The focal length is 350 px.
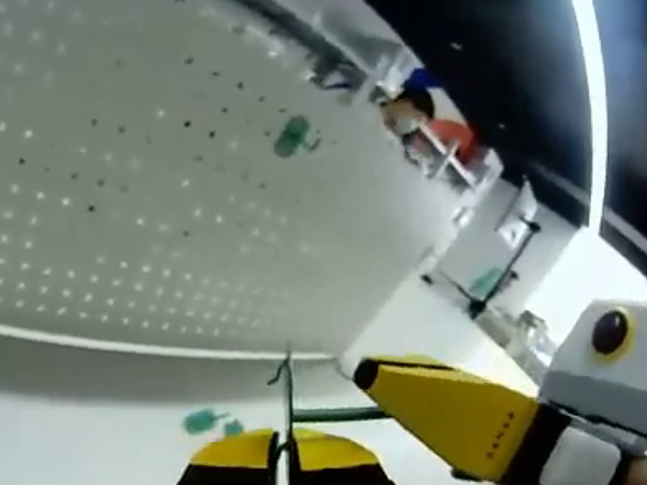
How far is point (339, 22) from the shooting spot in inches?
109.00

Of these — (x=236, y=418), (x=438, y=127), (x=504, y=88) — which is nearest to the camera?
(x=236, y=418)

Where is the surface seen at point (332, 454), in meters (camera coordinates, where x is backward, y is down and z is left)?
(-0.082, 0.056, -0.004)

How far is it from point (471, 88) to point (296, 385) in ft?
12.922

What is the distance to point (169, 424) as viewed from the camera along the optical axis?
322 mm

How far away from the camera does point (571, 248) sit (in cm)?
448.6

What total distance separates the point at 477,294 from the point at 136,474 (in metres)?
2.315

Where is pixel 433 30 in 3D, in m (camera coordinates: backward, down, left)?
(-2.781, -1.999, -1.096)

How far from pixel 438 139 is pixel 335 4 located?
2053 mm

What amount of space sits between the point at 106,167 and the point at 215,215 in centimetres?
12.4

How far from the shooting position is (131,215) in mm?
292

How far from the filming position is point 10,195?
0.684 ft

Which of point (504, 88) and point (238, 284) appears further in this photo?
point (504, 88)

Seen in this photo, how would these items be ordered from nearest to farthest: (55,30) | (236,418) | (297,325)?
(55,30), (236,418), (297,325)

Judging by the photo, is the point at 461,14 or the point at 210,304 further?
the point at 461,14

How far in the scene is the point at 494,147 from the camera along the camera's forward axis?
4.596m

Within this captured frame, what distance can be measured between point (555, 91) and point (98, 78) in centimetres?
351.7

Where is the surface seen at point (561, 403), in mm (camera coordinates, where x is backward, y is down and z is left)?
(-136, 78, -126)

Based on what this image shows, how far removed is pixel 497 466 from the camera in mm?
73

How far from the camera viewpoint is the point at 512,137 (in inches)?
156.24

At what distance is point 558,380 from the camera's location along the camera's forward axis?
14.5 centimetres

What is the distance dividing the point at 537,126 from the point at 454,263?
8.368ft

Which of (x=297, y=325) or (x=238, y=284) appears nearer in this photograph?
(x=238, y=284)
